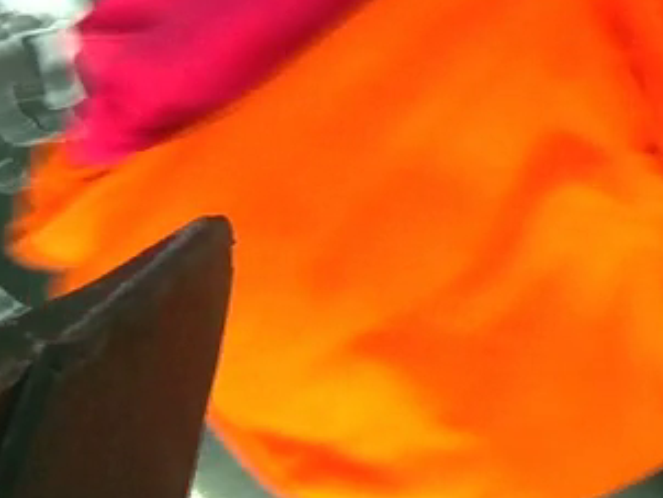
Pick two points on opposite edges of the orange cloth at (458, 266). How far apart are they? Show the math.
True size ≈ 16.8 cm
Edge pixels: (325, 34), (590, 497)
Size in pixels = √((590 − 325)² + (497 − 34)²) = 533 px
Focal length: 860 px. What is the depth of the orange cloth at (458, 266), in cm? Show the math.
Depth = focal length × true size / size in pixels = 860 × 16.8 / 533 = 27.1 cm
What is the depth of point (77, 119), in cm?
27.9
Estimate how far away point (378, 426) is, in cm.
27.3
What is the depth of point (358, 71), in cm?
24.8
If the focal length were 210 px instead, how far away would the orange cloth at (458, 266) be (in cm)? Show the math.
Depth = focal length × true size / size in pixels = 210 × 16.8 / 533 = 6.6 cm
